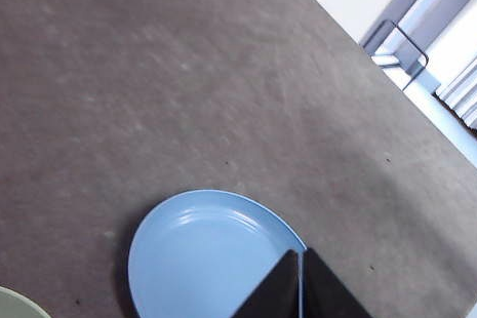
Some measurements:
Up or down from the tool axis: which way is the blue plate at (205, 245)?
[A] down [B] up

A

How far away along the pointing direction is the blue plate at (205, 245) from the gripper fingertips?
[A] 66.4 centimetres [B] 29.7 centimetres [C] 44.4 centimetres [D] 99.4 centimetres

B

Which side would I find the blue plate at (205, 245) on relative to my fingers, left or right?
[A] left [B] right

A

